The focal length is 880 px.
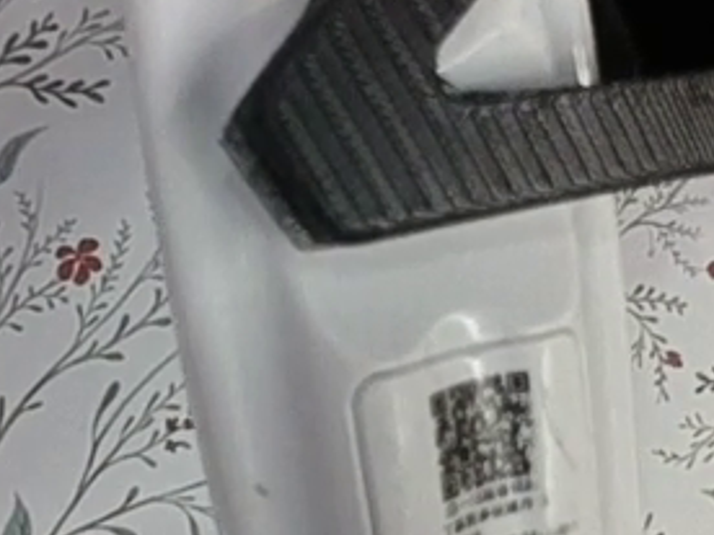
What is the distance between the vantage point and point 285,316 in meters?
0.08

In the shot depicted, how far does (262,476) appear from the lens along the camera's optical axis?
0.08 m

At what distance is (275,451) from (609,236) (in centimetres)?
3.9

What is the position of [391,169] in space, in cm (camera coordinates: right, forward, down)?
(0.3, 7.1, -0.8)

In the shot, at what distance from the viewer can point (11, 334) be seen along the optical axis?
0.24 m

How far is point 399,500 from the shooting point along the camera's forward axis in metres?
0.08

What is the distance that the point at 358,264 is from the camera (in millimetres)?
77

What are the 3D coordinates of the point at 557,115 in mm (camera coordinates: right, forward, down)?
(17, 74, -13)

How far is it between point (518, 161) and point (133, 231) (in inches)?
7.96

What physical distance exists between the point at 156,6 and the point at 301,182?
0.02 m

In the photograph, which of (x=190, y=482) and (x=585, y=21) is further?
(x=190, y=482)

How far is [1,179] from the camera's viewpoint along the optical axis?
25.0 centimetres

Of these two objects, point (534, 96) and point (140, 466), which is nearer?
point (534, 96)

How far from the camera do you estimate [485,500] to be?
0.08 m

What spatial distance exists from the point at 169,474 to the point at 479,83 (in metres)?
0.19

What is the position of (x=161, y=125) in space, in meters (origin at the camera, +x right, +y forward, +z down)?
(-0.017, 0.076, -0.013)

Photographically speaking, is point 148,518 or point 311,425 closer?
point 311,425

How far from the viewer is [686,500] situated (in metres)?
0.29

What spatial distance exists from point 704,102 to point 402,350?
0.118 feet

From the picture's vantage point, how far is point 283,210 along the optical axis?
7.1 centimetres

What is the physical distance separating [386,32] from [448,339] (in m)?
0.03
